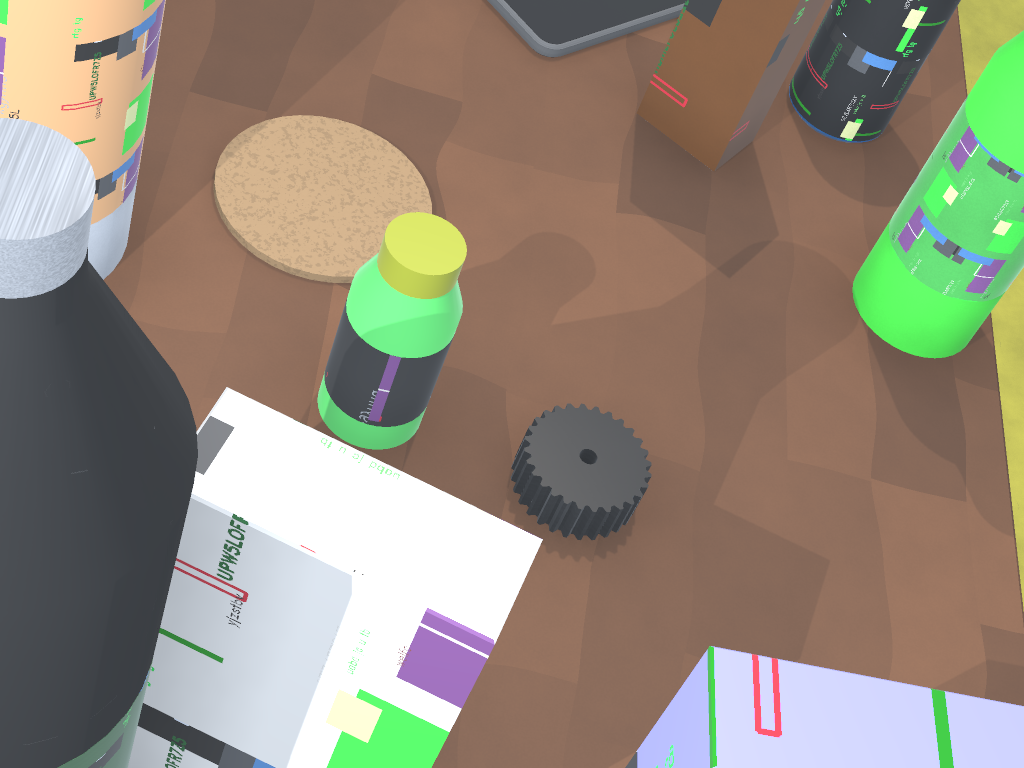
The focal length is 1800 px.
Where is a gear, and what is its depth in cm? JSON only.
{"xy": [580, 471], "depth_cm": 69.5}
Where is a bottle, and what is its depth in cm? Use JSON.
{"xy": [394, 333], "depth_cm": 64.8}
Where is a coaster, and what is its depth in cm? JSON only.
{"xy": [314, 194], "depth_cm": 77.1}
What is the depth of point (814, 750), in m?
0.462
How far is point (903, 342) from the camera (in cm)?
81.1
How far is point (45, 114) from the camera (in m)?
0.622
